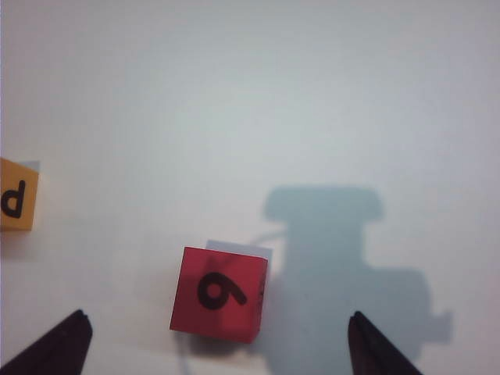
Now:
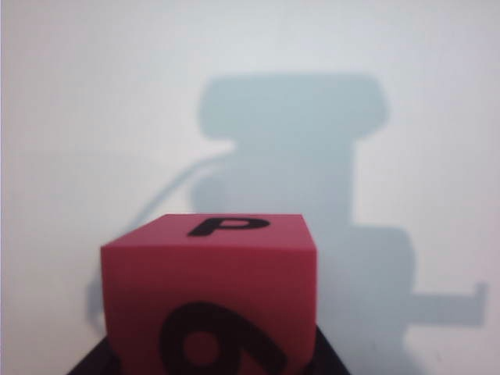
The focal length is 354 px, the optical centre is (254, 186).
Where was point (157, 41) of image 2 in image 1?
[185, 126]
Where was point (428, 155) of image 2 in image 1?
[330, 184]
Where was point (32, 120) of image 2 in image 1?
[114, 167]
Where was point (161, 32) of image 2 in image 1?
[188, 122]
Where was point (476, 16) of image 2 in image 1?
[351, 113]
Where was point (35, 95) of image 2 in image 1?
[117, 154]
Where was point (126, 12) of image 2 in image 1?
[170, 112]
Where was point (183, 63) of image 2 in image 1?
[198, 137]
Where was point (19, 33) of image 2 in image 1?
[112, 122]
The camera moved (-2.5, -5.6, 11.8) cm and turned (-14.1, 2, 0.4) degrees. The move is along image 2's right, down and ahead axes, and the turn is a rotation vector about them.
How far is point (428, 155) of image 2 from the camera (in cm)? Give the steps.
In image 1: (330, 184)
Lens distortion: small
With the camera's turn undone = (330, 184) rotated by (14.1, -2, -0.4) degrees = (319, 95)
Disparity in x = 319 − 428 = -109 px
Pixels from centre = 319 − 254 = 65 px
Depth = (focal length × move right − pixels from centre × move ahead) / disparity = (354 × (-2.5) − 65 × 11.8) / (-109) = (-885 − 767) / (-109) = -1652 / (-109) = 15.2 cm
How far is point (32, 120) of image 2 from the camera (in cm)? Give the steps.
In image 1: (114, 167)
Lens distortion: small
With the camera's turn undone = (114, 167) rotated by (14.1, -2, -0.4) degrees = (92, 77)
Disparity in x = 92 − 32 = 60 px
Pixels from centre = 92 − 254 = -162 px
Depth = (focal length × move right − pixels from centre × move ahead) / disparity = (354 × (-2.5) − (-162) × 11.8) / 60 = (-885 − (-1911.6)) / 60 = 1026.6 / 60 = 17.1 cm
